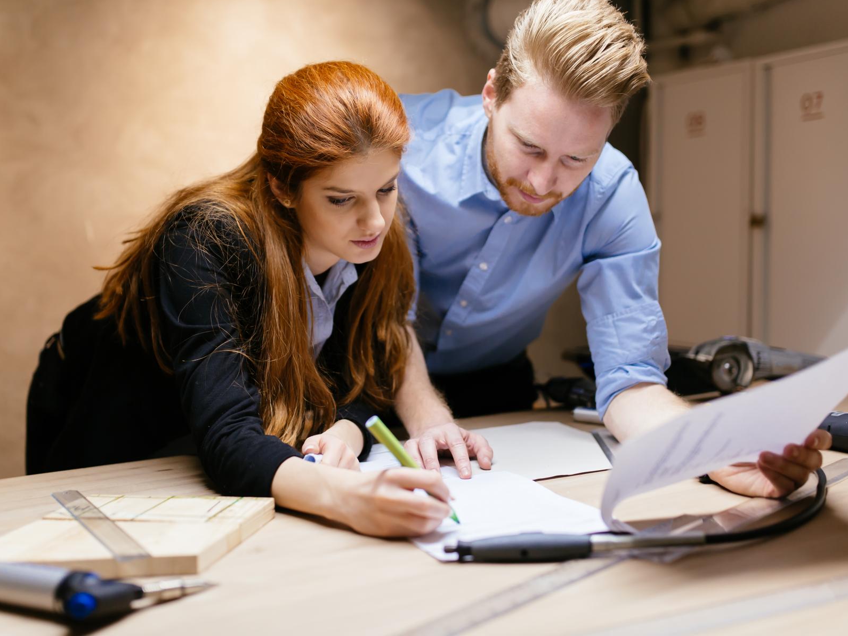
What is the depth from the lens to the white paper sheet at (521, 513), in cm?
85.1
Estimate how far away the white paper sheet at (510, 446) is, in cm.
113.9
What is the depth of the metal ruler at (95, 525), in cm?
76.5
